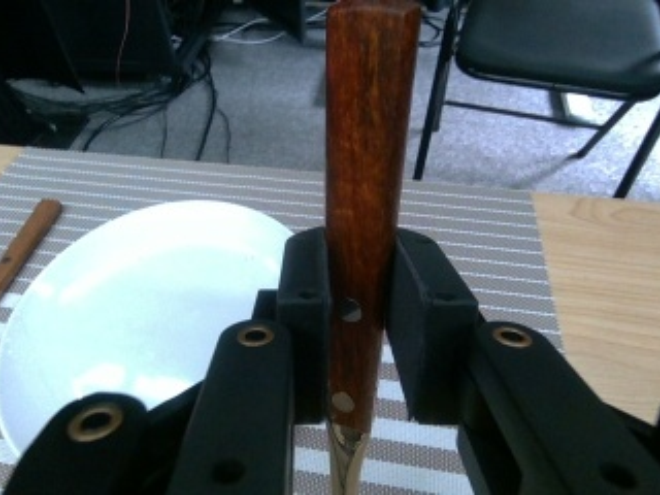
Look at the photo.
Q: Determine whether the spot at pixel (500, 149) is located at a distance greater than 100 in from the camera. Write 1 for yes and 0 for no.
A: 0
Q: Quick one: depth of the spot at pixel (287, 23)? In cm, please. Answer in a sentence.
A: The estimated depth of the spot at pixel (287, 23) from the camera is 151.6 cm.
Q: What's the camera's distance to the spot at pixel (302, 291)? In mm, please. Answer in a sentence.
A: Measured from the camera, the spot at pixel (302, 291) is 75 mm away.
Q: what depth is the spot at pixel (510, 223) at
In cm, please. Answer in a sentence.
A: The spot at pixel (510, 223) has a depth from the camera of 34.1 cm.
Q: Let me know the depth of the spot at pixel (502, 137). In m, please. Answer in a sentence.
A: The estimated depth of the spot at pixel (502, 137) from the camera is 1.323 m.
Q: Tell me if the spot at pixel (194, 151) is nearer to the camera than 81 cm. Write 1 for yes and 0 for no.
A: 0
